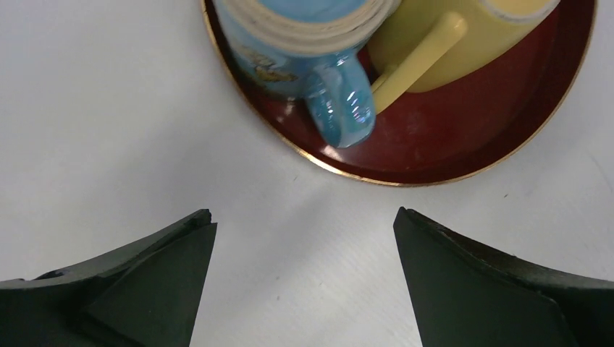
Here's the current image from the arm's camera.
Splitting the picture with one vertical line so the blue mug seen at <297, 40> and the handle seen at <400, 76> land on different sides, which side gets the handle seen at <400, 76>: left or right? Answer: right
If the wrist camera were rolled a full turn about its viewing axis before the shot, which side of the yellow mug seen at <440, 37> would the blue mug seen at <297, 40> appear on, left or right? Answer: left
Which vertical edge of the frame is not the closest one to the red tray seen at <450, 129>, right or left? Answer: left
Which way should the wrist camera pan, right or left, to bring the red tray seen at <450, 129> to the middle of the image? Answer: right
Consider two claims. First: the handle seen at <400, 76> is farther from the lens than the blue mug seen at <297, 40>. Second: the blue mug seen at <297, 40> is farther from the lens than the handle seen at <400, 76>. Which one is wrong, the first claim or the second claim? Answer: the second claim
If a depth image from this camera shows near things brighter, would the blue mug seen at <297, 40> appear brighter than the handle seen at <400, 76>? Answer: yes
